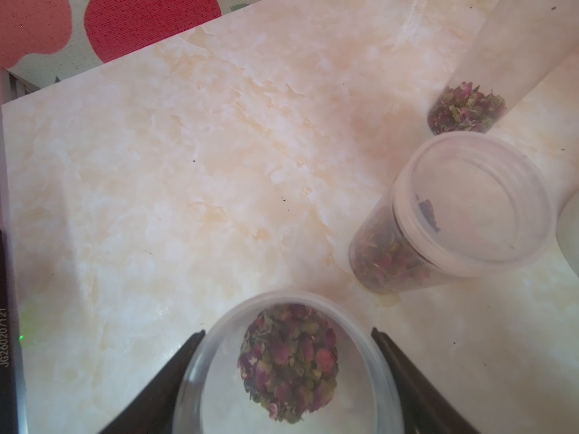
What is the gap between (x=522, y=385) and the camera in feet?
0.57

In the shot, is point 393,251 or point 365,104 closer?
point 393,251

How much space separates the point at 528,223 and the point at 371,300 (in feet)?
0.39

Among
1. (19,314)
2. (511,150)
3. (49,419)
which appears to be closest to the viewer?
(511,150)

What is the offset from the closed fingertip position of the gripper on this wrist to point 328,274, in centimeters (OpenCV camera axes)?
(3.3, -0.4, 10.5)

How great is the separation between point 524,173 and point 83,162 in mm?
342

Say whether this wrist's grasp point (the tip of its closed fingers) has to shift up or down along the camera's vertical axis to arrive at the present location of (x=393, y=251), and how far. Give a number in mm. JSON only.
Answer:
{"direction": "up", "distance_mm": 31}

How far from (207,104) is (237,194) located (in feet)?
0.37

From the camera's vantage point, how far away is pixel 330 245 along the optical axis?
0.688 feet

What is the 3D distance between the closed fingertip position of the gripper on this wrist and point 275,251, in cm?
11.5

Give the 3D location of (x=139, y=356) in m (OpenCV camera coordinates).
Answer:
(-0.114, 0.099, 0.186)

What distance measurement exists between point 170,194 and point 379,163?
0.20 metres

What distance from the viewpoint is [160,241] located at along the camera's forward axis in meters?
0.21

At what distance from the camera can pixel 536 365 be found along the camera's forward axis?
0.18 m

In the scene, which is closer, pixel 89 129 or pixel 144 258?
pixel 144 258

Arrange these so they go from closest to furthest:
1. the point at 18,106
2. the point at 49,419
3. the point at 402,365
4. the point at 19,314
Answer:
the point at 402,365 < the point at 49,419 < the point at 19,314 < the point at 18,106

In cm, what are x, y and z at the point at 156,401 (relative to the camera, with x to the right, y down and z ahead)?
(-3.4, 4.4, 6.3)

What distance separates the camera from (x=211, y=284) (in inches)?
7.94

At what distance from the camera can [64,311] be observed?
0.651ft

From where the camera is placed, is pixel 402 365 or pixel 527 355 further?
pixel 527 355

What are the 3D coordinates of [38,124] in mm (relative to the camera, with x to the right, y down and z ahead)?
(-279, -95, 263)

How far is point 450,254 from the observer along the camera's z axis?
0.296 feet

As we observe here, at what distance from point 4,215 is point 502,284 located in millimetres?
445

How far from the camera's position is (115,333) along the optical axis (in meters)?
0.19

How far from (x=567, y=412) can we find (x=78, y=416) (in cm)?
33.5

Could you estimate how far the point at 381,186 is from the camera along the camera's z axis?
22.6cm

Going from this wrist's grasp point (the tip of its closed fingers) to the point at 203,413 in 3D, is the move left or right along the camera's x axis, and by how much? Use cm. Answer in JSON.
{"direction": "left", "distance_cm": 4.9}
